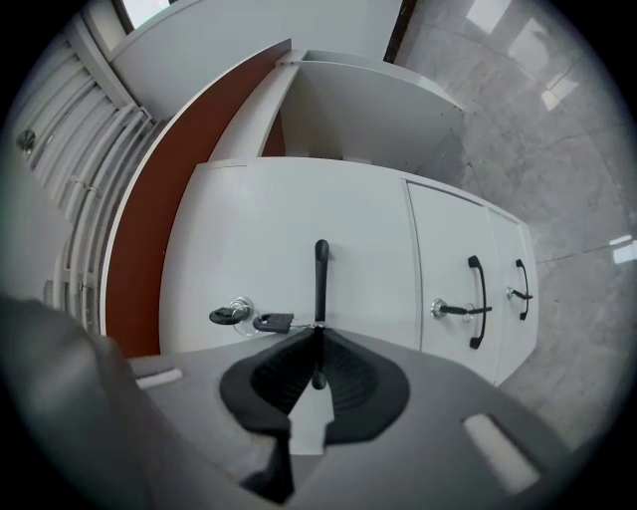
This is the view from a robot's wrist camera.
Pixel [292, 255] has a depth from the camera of 12.9 centimetres.
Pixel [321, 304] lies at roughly 11.7 centimetres from the camera.
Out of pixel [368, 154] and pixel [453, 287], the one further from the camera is pixel [368, 154].
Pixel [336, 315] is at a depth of 11.9 centimetres.
